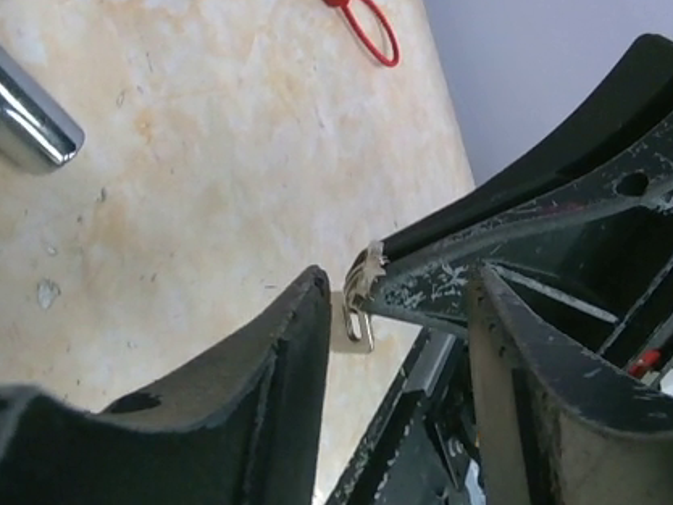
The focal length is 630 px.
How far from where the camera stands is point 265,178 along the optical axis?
13.40 inches

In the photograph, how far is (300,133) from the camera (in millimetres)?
385

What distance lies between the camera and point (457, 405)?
0.508 metres

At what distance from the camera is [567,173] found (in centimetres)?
17.8

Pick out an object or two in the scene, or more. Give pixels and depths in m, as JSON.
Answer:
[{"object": "key", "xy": [359, 315], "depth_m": 0.175}]

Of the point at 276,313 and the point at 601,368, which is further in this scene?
the point at 276,313

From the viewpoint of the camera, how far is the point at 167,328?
10.16 inches

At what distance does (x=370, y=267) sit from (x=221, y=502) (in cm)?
10.9

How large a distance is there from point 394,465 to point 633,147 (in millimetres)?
297

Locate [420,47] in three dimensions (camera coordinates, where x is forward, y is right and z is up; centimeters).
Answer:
(65.5, 9.0, 21.9)

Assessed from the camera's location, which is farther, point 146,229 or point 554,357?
point 146,229

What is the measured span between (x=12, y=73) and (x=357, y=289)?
120 mm

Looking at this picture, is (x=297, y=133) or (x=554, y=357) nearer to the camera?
(x=554, y=357)

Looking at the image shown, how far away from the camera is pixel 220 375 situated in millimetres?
89

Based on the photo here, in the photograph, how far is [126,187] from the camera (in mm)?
251

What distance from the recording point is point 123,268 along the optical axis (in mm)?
243

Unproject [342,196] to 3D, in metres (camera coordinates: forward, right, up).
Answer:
(0.421, 0.005, 0.038)

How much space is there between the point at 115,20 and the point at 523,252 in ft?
0.631
